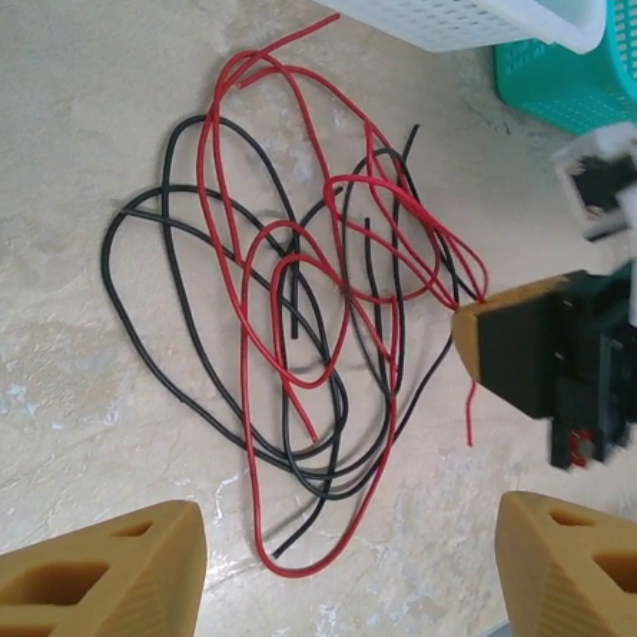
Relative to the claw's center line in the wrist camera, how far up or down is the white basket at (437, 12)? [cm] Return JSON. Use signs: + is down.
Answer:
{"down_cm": -8.8}
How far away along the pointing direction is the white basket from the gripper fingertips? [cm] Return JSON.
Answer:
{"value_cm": 27.8}
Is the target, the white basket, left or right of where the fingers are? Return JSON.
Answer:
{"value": "right"}
